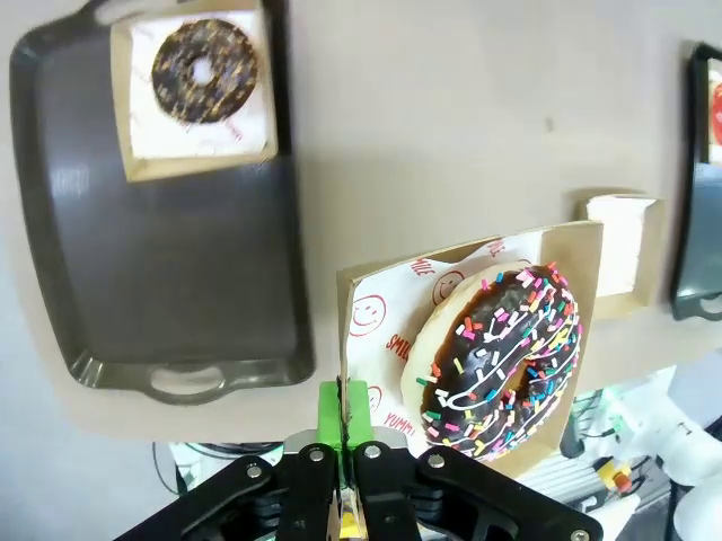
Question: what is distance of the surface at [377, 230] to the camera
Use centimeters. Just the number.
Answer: 39.0

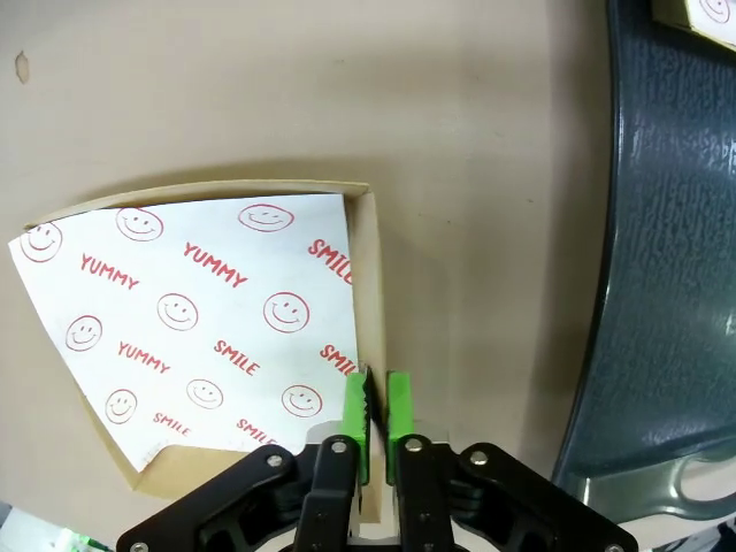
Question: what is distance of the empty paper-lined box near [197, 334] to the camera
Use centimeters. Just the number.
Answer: 14.5

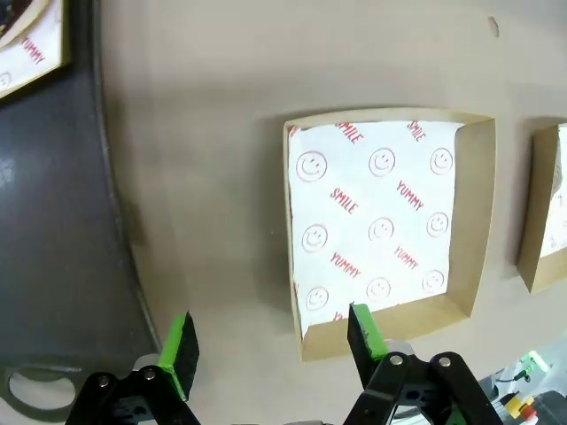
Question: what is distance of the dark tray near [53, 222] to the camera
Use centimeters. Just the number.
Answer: 16.4

